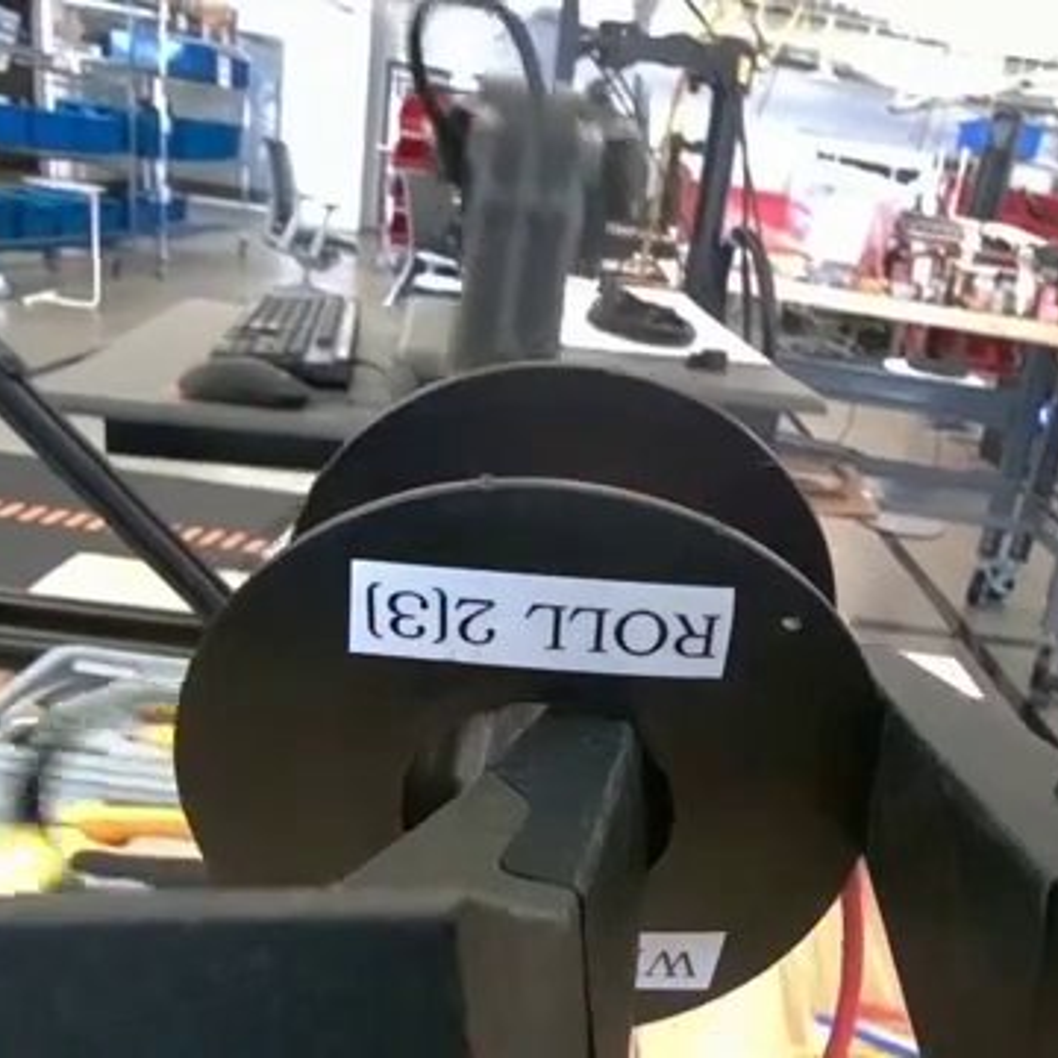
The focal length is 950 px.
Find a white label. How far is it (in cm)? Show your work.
Position in the image: (492, 618)
Edge pixels: (352, 607), (730, 636)
Span in the image = √((730 − 352)² + (636 − 607)²) = 379 px
Actual span ≈ 3.5 cm
Distance = focal length × actual span ÷ span in the image = 950 × 3.5 ÷ 379 = 8.8 cm
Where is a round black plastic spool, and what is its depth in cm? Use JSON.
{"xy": [310, 718], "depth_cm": 9.3}
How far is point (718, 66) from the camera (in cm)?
124.9
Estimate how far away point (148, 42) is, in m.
4.961
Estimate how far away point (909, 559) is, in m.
3.402
